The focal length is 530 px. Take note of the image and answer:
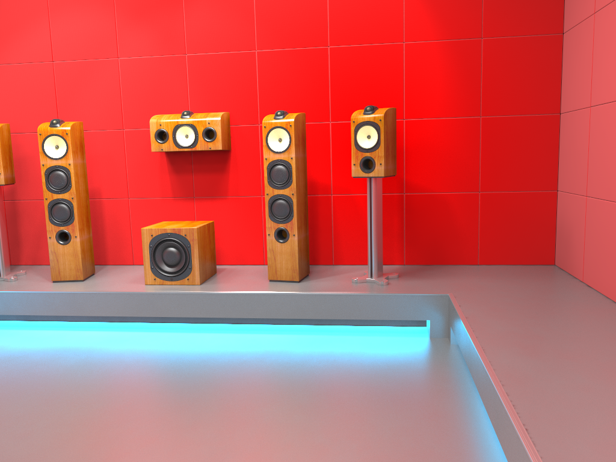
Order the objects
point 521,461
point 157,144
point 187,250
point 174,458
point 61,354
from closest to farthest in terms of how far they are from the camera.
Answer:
point 521,461
point 174,458
point 61,354
point 187,250
point 157,144

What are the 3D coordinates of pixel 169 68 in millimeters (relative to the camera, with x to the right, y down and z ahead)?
(-972, -1141, 3755)

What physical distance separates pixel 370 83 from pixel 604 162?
4.99 ft

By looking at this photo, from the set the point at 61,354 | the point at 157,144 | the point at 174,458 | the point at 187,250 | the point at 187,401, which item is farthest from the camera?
the point at 157,144

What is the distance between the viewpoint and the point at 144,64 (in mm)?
3773

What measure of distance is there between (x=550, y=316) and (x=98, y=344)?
2.39 metres

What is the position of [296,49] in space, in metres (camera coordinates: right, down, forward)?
(-0.08, -1.23, 3.62)

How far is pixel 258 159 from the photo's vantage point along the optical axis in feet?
12.3

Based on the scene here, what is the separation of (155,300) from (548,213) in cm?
259

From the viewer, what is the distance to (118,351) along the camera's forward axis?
9.52 feet

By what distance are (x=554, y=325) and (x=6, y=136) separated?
11.5 ft

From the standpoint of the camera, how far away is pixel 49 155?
3369mm

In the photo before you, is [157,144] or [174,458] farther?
[157,144]

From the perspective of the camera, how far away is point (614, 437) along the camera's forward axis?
4.69ft

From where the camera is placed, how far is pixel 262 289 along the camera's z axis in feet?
10.3

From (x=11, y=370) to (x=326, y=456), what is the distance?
5.80 ft

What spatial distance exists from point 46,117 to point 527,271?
3547mm

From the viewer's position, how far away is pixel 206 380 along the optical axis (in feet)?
8.14

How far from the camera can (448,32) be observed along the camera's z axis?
11.4ft

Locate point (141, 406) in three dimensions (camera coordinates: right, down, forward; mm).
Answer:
(-698, 736, 2238)

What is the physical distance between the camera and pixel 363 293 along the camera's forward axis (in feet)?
9.81

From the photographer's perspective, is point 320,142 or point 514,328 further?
point 320,142

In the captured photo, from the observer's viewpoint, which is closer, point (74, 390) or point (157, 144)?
point (74, 390)
